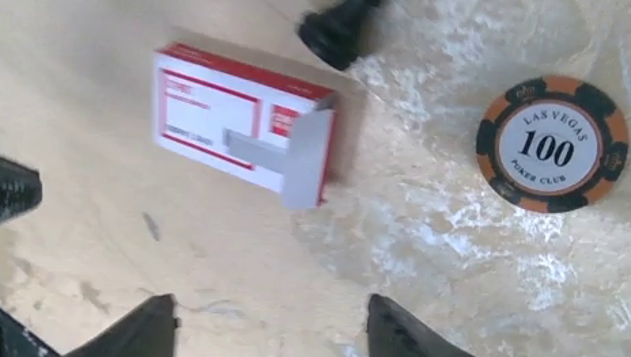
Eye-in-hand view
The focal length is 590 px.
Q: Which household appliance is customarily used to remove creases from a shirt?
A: A clothes iron
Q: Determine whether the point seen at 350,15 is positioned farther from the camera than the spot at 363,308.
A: No.
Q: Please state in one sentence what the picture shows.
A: The picture shows a mottled beige surface bearing a small red and white box, an orange and black poker chip marked 100, and partly visible dark objects, with dark gripper tips at the bottom edge.
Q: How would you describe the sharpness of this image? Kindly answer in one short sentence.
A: The image is somewhat soft and blurred, particularly towards the left side.
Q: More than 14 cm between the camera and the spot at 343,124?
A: Yes.
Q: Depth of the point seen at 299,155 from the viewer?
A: 19.8 cm.
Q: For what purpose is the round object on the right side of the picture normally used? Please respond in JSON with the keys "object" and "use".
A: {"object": "poker chip", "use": "representing money when placing bets in games such as poker"}
